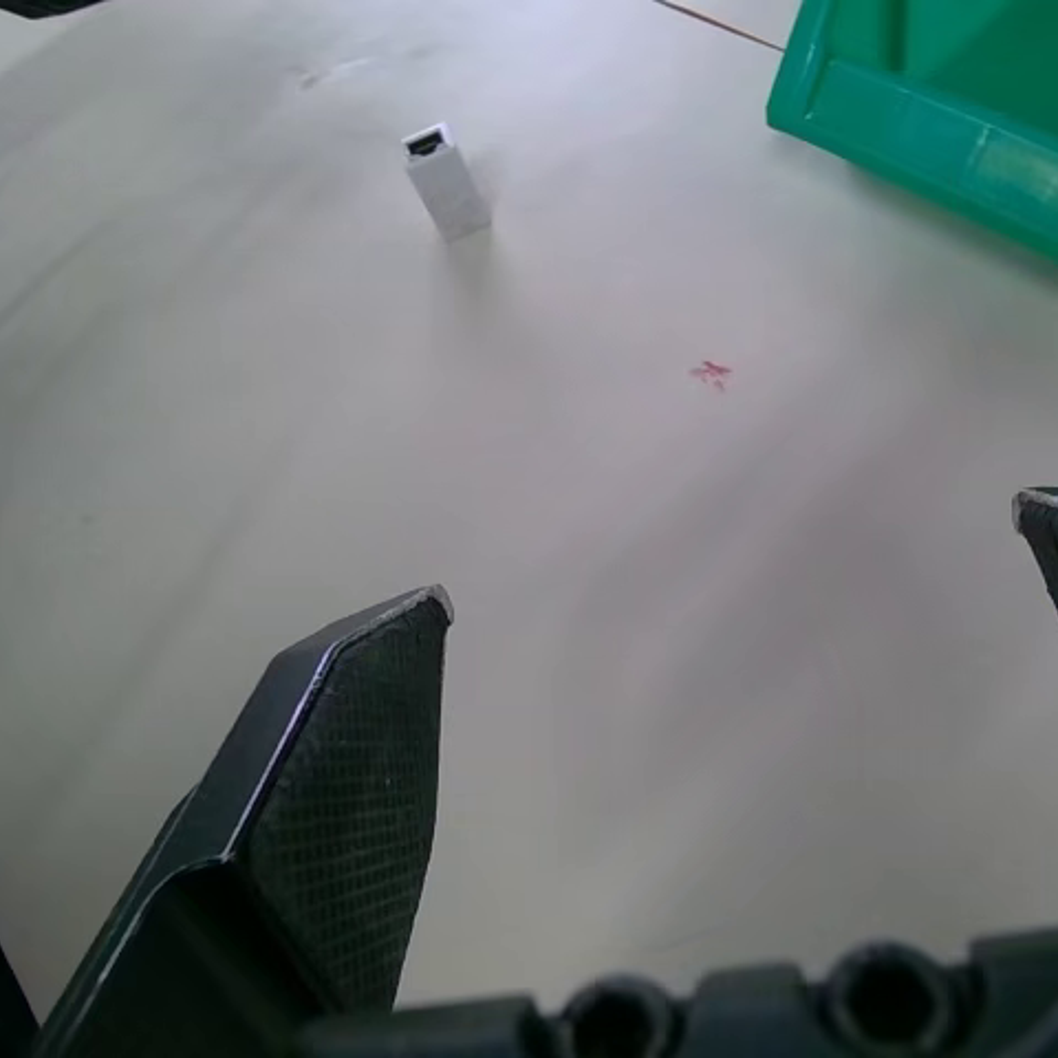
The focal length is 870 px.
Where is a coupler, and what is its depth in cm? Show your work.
Position in the image: (444, 177)
Endpoints: (419, 197), (470, 172)
Size in the image = √((470 − 419)² + (197 − 172)²) = 57 px
Actual size ≈ 2.0 cm
Distance from the camera = focal length × actual size ÷ size in the image = 870 × 2.0 ÷ 57 = 30.5 cm
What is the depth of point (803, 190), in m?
0.29
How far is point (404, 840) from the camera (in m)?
0.08
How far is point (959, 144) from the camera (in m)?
0.24
